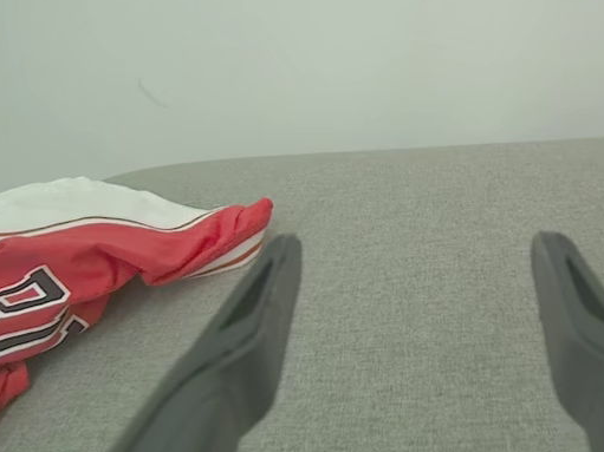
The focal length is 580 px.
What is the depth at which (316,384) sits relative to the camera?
0.838ft

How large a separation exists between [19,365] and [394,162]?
0.28m

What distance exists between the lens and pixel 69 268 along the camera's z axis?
29.9 cm

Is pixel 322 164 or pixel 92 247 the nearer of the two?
pixel 92 247

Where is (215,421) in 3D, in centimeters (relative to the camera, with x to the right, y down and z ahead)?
(-1.1, 2.6, 7.8)

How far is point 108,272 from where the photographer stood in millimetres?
303

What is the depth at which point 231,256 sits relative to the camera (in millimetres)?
341

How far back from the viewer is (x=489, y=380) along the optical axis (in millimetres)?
234

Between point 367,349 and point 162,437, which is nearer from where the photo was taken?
point 162,437

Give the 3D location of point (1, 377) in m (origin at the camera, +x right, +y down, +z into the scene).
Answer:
(-0.135, 0.069, 0.286)

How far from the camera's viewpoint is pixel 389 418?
23.2 centimetres

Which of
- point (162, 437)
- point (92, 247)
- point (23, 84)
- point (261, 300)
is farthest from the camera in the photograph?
point (23, 84)

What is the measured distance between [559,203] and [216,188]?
0.835ft

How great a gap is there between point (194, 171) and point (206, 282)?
0.20 m

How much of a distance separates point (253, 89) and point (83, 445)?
460mm

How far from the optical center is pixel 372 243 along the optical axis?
33.8cm

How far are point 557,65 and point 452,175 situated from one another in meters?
0.27

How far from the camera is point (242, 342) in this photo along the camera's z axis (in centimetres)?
8.6

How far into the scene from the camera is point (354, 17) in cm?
59.1

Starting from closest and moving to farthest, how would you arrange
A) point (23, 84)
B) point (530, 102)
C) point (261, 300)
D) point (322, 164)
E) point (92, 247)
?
1. point (261, 300)
2. point (92, 247)
3. point (322, 164)
4. point (530, 102)
5. point (23, 84)

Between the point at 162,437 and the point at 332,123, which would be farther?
the point at 332,123

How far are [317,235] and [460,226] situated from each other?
0.09 m

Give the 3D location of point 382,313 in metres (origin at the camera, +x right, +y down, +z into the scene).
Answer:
(0.040, 0.043, 0.283)
